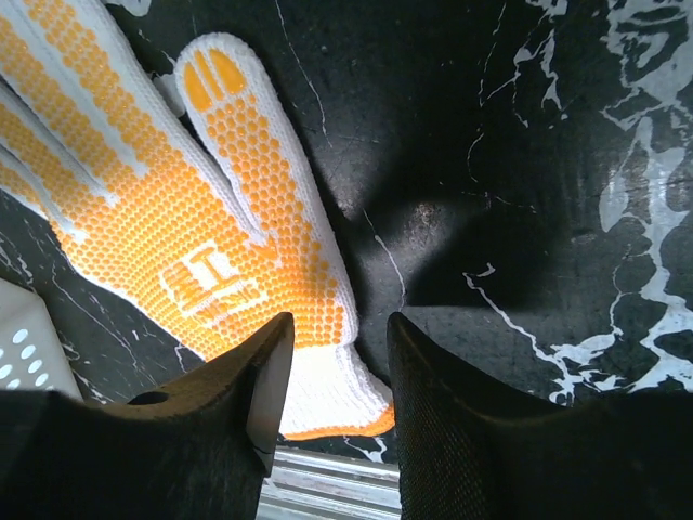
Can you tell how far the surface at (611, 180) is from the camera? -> Depth: 4.2 inches.
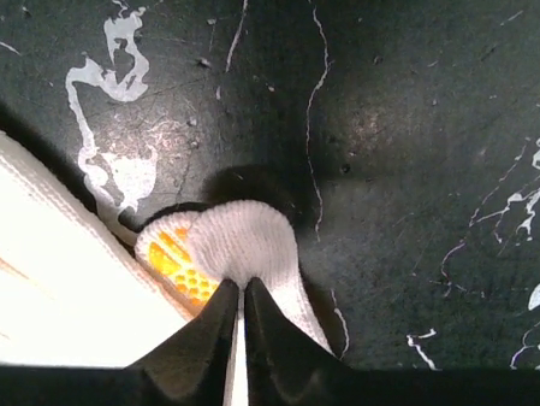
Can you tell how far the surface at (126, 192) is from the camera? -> Depth: 5.4 inches.
